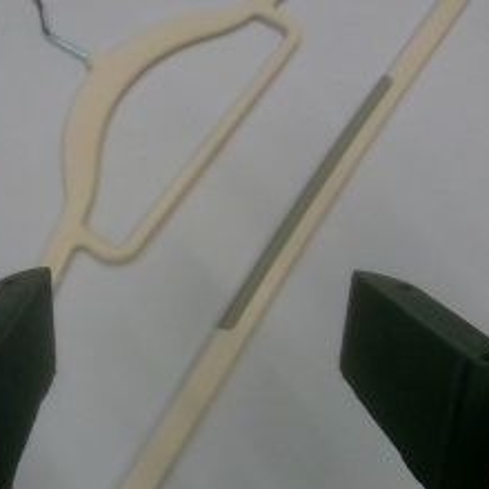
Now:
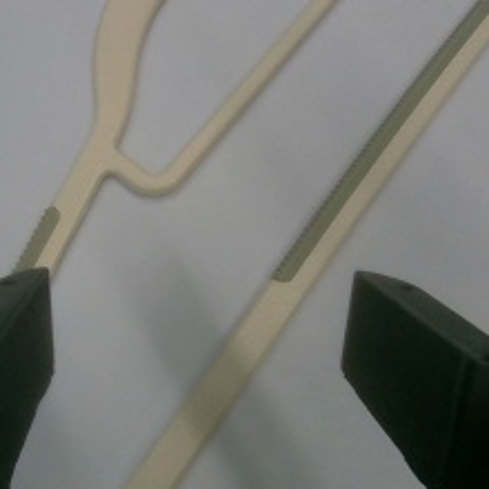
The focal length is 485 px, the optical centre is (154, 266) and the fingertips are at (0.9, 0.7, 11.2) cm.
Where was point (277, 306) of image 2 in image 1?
[224, 350]
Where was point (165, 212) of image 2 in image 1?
[128, 276]
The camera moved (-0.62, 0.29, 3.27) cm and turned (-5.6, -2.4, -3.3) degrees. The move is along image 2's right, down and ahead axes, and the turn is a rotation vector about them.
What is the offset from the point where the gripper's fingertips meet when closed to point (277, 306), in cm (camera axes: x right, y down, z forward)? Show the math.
In image 1: (224, 350)
Lens distortion: small
With the camera's turn undone = (224, 350) rotated by (5.6, 2.4, 3.3) degrees = (240, 307)
Disparity in x = 240 − 277 = -37 px
Pixels from centre = 240 − 154 = 86 px
Depth = (focal length × move right − pixels from centre × move ahead) / disparity = (485 × (-0.62) − 86 × 3.27) / (-37) = (-300.7 − 281.22) / (-37) = -581.92 / (-37) = 15.7 cm
Right of the camera = (x − centre x) × depth / focal length = (277 − 154) × 15.7 / 485 = 4.0 cm
Down from the camera = (y − centre y) × depth / focal length = (306 − 266) × 15.7 / 485 = 1.3 cm
Offset = (right, down, depth) − fingertips = (4.0, 1.3, 15.7) − (0.9, 0.7, 11.2) = (3.1, 0.6, 4.5) cm
Would the fingertips close on that exact spot? no
